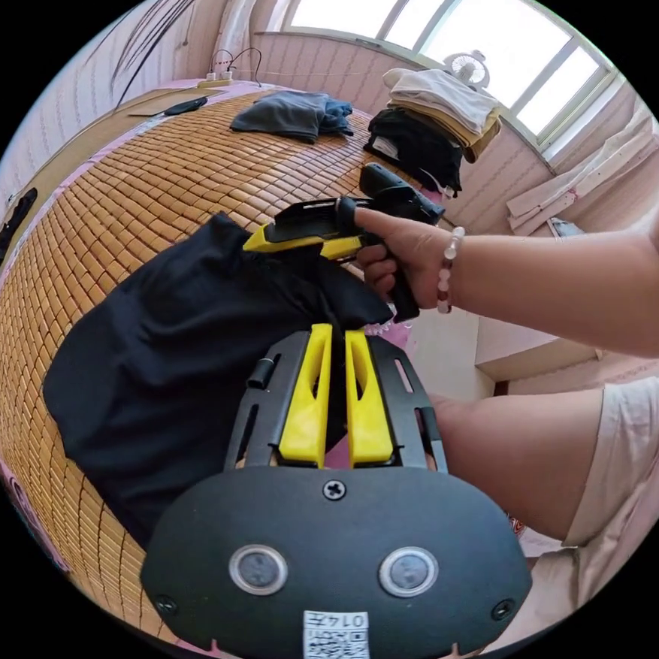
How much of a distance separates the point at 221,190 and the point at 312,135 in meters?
0.383

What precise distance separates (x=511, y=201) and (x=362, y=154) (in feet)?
5.898

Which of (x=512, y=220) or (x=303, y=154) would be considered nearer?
(x=303, y=154)

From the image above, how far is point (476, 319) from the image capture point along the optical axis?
1417 millimetres

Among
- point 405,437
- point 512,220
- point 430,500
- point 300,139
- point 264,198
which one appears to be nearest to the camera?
point 430,500

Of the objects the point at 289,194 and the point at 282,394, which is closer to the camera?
the point at 282,394

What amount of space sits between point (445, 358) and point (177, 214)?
1.427m

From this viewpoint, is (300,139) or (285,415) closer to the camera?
(285,415)

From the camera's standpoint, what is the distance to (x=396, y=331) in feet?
1.176

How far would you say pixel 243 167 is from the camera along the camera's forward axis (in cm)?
40.3

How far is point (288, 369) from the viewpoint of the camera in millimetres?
89

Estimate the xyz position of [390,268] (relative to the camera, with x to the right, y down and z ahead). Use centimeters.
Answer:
(5.7, -5.8, 19.0)

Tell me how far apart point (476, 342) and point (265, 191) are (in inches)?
62.65

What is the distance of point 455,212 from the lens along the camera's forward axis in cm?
169.0

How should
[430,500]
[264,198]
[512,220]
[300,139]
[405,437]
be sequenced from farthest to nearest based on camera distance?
1. [512,220]
2. [300,139]
3. [264,198]
4. [405,437]
5. [430,500]

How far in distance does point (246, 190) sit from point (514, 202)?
2195 mm

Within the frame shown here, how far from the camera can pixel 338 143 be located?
0.544 metres

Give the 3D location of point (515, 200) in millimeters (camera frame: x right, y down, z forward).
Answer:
(1661, -1162, 1211)

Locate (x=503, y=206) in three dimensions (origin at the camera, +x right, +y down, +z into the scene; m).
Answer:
(1.624, -1.158, 1.353)

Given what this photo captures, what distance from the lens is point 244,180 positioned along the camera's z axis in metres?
0.383

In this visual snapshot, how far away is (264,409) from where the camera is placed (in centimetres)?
7.3

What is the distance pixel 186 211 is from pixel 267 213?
16.8cm

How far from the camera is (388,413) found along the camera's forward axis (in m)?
0.072
